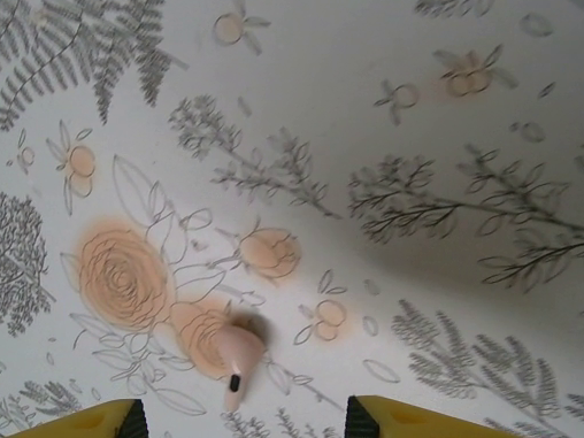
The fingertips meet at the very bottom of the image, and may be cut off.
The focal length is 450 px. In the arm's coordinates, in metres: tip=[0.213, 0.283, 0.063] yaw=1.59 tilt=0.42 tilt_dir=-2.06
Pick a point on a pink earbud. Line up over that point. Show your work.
Pink earbud: pixel (238, 356)
Going straight down, the gripper lands at: (305, 324)
Offset right in the picture: about -0.018 m
Offset up in the picture: about -0.009 m
Picture right, in the arm's axes = (cos(yaw), sin(yaw)) = (cos(1.59), sin(1.59)) = (-0.019, 1.000)
Picture up, in the arm's axes = (-sin(yaw), cos(yaw)) = (-1.000, -0.019)
Move = offset right * picture right + offset up * picture up = -0.018 * (-0.019, 1.000) + (-0.009) * (-1.000, -0.019) = (0.009, -0.018) m
Target = tip + move = (0.213, 0.283) + (0.009, -0.018) = (0.222, 0.265) m
Distance to move = sqrt(0.009^2 + (-0.018)^2) = 0.02012 m
Lined up to begin with (within 0.02 m)? 0.02012 >= 0.02, so no
